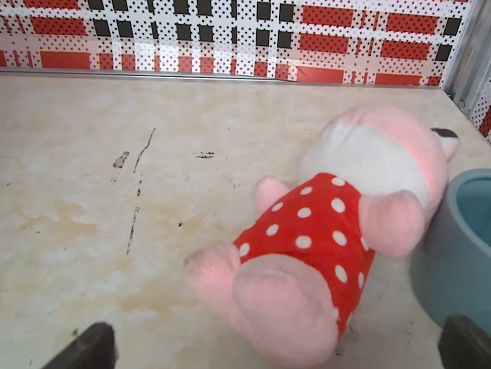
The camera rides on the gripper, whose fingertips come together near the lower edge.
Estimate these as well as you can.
end effector to the red dotted dress near [307, 228] axial (centimetres):
9
the red dotted dress near [307, 228] side relative to gripper (left/right):
right
